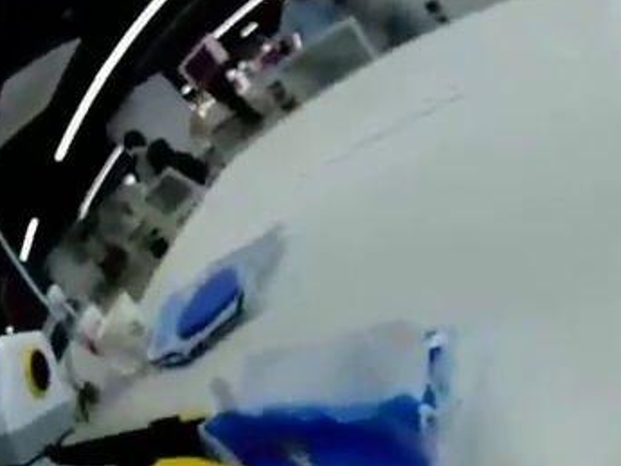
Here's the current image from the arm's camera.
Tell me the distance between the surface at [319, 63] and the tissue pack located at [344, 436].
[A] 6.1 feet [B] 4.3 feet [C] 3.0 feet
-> A
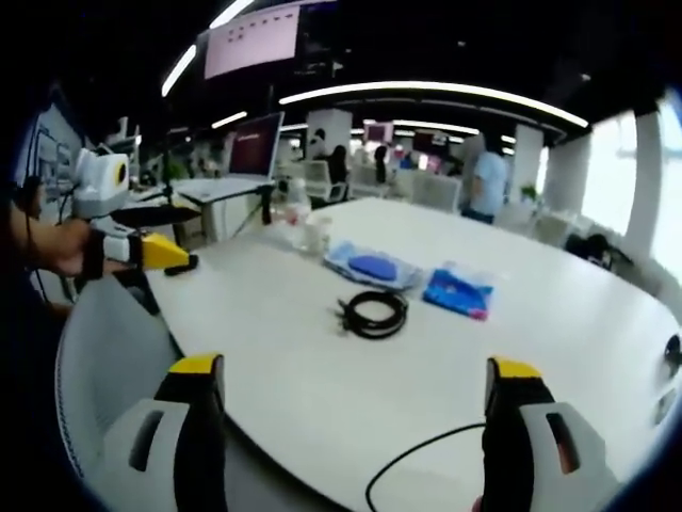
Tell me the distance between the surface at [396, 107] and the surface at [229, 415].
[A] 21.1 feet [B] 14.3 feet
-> A
